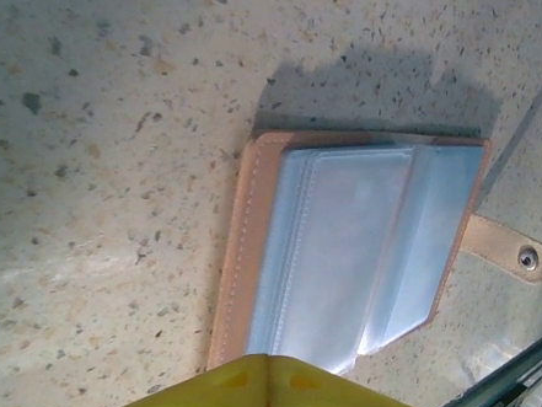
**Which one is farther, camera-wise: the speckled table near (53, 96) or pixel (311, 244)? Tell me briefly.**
Probably pixel (311, 244).

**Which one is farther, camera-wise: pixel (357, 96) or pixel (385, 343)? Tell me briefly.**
Probably pixel (385, 343).

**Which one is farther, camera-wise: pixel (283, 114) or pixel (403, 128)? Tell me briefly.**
Probably pixel (403, 128).

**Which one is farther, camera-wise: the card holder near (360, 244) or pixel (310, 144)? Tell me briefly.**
Probably the card holder near (360, 244).

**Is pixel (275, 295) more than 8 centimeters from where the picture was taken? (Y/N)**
Y.

